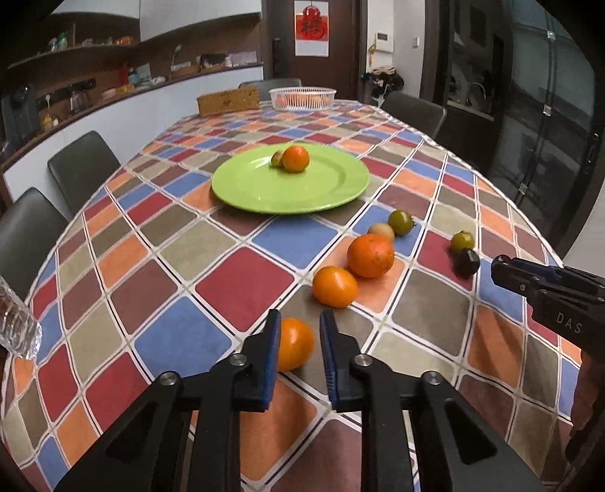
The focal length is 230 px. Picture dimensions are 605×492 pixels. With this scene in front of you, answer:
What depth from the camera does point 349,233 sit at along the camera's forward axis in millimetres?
240

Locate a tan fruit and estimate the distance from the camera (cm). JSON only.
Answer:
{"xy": [381, 232], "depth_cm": 20.7}

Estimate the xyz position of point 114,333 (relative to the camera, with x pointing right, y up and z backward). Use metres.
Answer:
(-0.170, -0.070, -0.154)

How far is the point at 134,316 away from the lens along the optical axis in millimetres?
168

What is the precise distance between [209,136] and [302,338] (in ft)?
1.982

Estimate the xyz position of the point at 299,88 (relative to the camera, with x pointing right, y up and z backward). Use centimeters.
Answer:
(-0.3, 73.4, -82.1)

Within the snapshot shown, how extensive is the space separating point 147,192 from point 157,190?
0.023 metres

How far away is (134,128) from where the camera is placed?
1062mm

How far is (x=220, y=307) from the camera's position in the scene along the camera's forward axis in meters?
0.179

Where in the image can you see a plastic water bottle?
[17, 329]

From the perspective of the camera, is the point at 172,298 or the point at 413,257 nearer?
the point at 172,298

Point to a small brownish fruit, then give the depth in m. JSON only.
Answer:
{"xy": [278, 158], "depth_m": 0.329}

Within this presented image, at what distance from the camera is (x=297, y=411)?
12.4 centimetres

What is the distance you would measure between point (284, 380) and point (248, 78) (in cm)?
203.7

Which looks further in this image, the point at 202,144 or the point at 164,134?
the point at 164,134

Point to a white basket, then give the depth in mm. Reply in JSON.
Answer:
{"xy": [303, 98], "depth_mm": 700}

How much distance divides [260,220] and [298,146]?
0.139m

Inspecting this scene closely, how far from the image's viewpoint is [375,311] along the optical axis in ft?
0.573

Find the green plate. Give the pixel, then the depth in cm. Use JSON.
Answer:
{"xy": [321, 193], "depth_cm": 28.8}

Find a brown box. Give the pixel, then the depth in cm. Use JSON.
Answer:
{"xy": [228, 100], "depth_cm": 74.2}

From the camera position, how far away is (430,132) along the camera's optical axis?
54.4cm

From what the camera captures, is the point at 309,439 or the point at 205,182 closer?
the point at 309,439

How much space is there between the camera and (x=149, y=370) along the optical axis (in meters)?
0.136
